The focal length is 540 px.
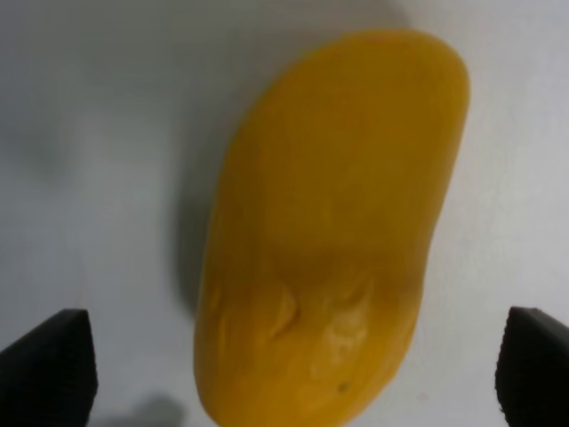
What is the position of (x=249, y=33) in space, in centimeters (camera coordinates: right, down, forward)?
(-1.1, -5.3, 15.9)

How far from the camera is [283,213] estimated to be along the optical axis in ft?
0.39

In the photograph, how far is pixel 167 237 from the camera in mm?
181

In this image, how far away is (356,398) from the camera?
0.13 m

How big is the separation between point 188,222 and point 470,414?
4.83 inches

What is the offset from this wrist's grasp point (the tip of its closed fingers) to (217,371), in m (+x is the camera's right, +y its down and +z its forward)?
(-0.019, 0.008, 0.011)

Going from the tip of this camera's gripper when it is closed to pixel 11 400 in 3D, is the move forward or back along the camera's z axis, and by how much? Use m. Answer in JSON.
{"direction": "back", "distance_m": 0.034}

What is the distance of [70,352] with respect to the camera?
0.11 m

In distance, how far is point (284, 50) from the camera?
160mm

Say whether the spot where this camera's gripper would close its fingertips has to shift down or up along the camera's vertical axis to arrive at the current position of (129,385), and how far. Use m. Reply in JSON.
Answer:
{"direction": "down", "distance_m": 0.033}

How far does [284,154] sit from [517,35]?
86 mm

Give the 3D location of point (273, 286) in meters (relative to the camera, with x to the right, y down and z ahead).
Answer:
(-0.003, 0.016, 0.120)

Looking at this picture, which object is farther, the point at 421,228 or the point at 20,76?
the point at 20,76

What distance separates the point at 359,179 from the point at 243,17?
0.234 feet

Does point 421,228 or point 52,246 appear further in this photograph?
point 52,246

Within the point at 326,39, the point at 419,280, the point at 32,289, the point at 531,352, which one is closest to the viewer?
the point at 531,352

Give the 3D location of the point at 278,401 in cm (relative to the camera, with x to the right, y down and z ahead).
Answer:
(-0.2, 4.3, 12.6)

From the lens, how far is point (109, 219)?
18.0 centimetres

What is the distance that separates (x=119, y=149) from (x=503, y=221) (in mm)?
124

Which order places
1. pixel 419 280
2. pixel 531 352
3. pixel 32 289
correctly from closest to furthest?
pixel 531 352 < pixel 419 280 < pixel 32 289

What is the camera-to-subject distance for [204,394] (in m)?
0.14

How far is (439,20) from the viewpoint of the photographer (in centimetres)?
15.5

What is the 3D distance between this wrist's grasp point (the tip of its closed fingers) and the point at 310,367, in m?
0.006

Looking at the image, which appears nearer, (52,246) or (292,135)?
(292,135)

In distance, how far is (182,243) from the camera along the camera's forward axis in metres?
0.18

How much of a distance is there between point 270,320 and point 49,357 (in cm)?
4.5

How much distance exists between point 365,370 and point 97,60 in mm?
117
